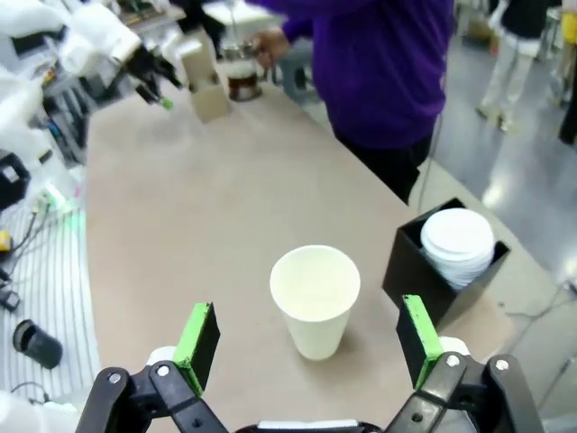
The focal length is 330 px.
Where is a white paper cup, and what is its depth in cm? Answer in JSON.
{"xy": [315, 302], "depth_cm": 39.8}
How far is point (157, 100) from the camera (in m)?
0.694
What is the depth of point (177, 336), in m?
0.458
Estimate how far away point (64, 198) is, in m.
0.885
